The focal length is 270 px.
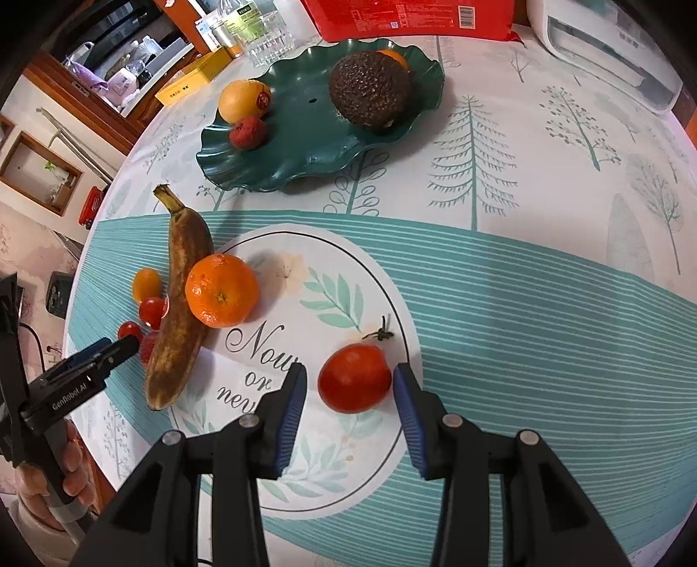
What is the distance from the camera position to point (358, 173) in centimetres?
17.6

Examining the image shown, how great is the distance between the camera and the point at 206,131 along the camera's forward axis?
0.213 metres

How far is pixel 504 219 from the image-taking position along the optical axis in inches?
5.53

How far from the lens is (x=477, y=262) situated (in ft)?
0.459

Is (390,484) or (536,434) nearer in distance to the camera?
(536,434)

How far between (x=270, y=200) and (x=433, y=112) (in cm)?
15.5

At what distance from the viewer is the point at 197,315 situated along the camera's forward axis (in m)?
0.145

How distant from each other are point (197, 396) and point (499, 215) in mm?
246

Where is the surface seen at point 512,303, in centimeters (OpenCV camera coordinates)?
(9.1, 0.2, 12.9)

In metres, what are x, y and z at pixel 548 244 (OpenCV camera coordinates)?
(0.123, -0.034, 0.129)

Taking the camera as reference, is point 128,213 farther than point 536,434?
Yes

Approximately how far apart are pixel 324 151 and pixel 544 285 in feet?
0.581

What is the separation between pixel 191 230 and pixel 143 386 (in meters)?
0.162

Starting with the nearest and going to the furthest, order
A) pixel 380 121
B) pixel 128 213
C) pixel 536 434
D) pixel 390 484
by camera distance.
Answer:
pixel 536 434, pixel 390 484, pixel 380 121, pixel 128 213

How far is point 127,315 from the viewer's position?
219mm

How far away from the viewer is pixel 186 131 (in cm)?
28.8

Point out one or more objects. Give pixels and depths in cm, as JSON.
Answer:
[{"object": "tabletop", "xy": [523, 305], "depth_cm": 12.7}, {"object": "big tomato", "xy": [354, 377], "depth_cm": 11.8}]

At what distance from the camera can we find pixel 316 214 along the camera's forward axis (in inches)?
6.93
